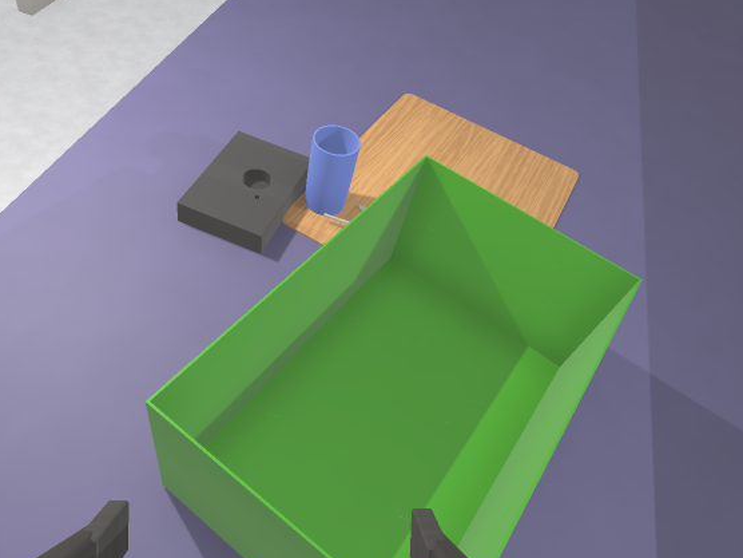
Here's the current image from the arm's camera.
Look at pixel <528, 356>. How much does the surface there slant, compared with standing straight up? 89°.
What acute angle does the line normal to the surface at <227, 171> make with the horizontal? 90°.
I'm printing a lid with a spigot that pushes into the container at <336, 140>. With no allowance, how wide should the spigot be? 4.9 centimeters.
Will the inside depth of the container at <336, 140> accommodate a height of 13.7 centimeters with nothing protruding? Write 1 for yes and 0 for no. 0
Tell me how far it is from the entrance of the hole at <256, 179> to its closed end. 1.6 centimeters.
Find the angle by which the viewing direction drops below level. 49°.
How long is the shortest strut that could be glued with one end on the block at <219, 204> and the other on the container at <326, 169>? 0.7 centimeters.
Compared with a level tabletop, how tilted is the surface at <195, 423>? 90°.
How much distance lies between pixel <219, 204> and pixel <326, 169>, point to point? 12.5 centimeters.
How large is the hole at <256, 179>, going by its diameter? 3.5 centimeters.
